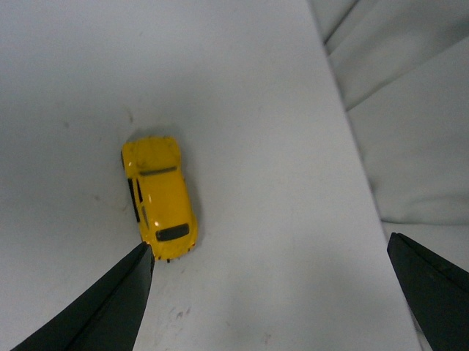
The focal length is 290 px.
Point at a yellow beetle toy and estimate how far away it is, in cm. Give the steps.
Location: (159, 196)
Edges: (146, 138), (176, 257)
Apparent span = sqrt((176 - 146)**2 + (257 - 138)**2) = 123 px
Actual span ~ 10.0 cm
Depth = focal length * actual span / apparent span = 290 * 10.0 / 123 = 23.6 cm
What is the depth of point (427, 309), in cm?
8.3
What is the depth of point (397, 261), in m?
0.10
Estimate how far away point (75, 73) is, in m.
0.26
